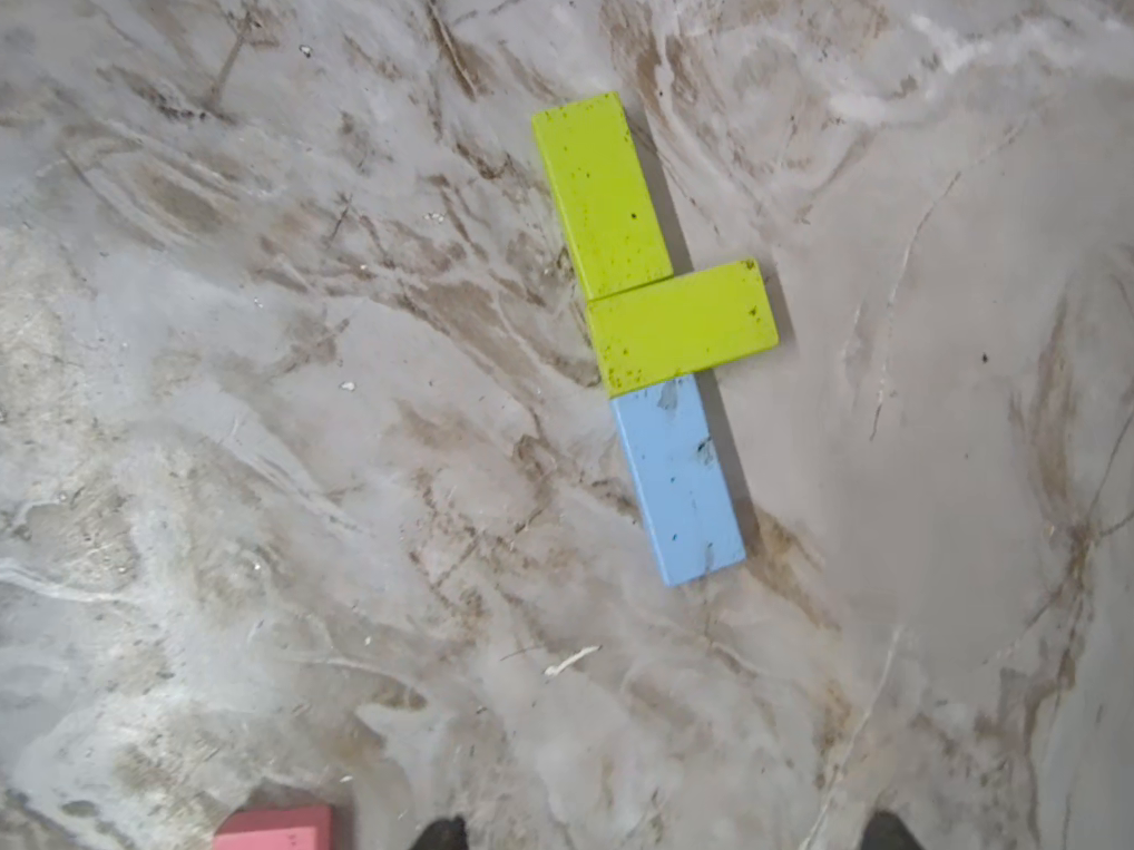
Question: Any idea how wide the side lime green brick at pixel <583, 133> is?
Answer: 30 millimetres.

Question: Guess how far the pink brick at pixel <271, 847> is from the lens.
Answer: 219 millimetres.

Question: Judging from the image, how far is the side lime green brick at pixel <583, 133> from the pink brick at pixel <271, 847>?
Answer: 224 millimetres.

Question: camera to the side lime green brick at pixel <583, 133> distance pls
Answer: 244 millimetres.

